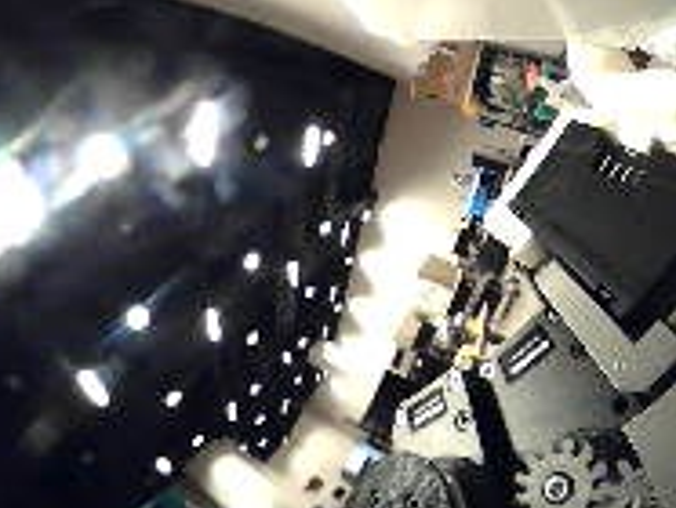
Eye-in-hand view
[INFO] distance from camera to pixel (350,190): 206 in
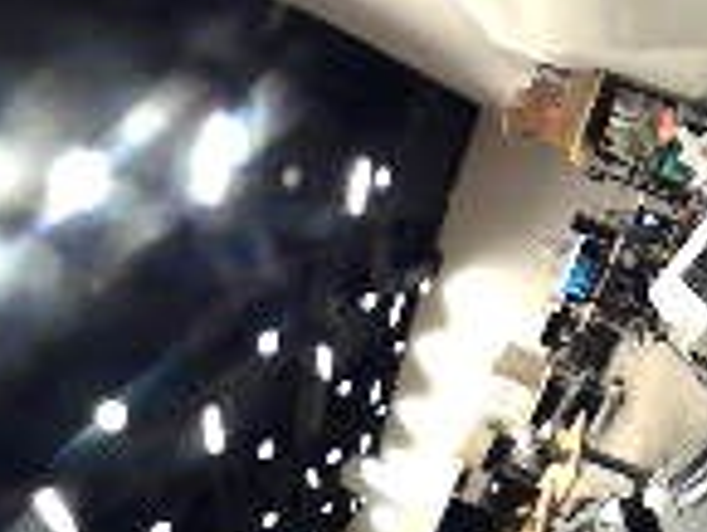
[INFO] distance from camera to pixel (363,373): 222 in
